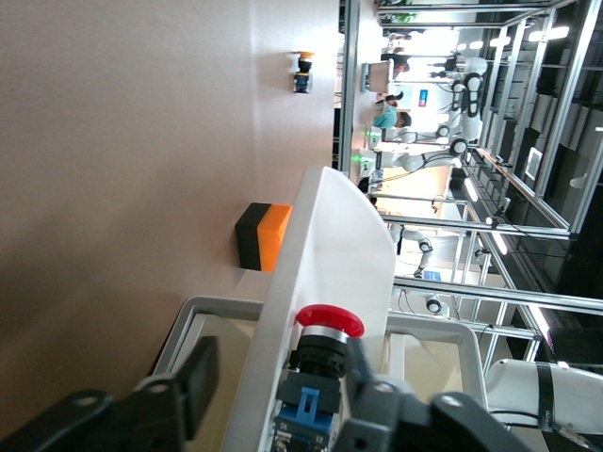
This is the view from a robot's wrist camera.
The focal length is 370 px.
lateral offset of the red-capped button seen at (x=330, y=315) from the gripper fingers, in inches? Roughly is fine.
1 in to the right
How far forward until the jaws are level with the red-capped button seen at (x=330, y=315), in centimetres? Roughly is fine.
2 cm
